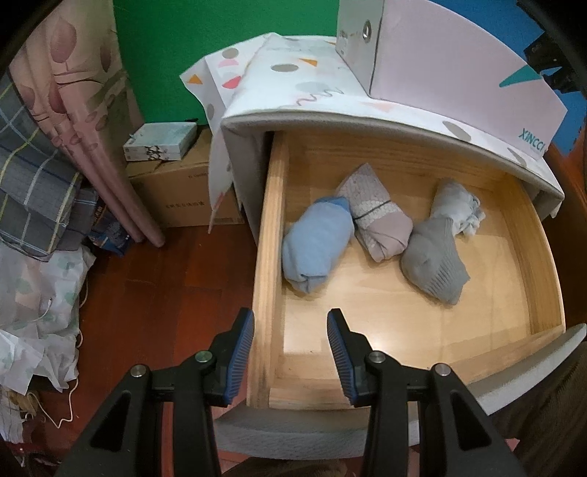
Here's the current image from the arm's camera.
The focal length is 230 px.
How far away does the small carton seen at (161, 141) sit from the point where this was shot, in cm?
43.1 cm
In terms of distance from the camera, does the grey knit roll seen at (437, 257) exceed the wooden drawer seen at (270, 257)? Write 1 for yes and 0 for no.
1
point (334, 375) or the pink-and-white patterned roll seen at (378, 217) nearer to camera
point (334, 375)
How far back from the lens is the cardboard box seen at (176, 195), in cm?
49.7 cm
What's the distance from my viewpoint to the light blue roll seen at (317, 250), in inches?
7.4 in
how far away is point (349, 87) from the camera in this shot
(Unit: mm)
163 mm
